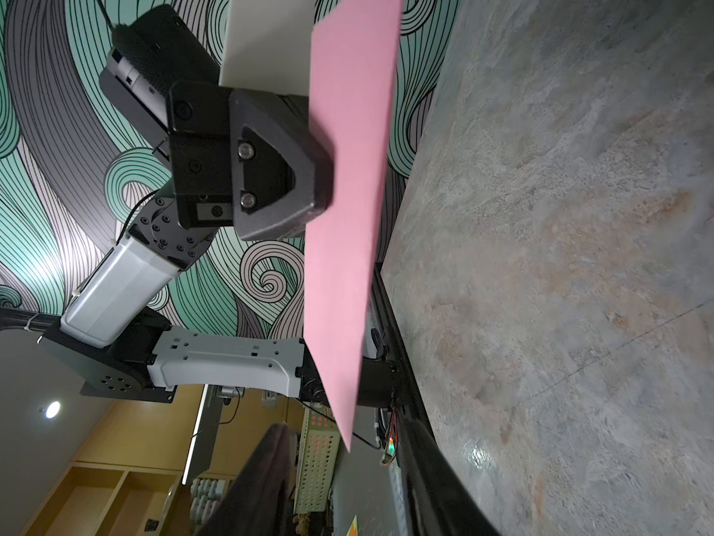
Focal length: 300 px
depth of the spot at pixel column 637, row 192 = 17.3 centimetres
the spot at pixel column 222, row 224 camera depth = 16.5 centimetres
viewer distance to the spot at pixel column 103, row 127 = 54.8 centimetres
distance between the spot at pixel column 11, row 16 and the spot at pixel column 110, row 276 = 56.1 centimetres
Distance (the spot at pixel column 222, row 224, the spot at pixel column 417, row 494) = 14.7 centimetres
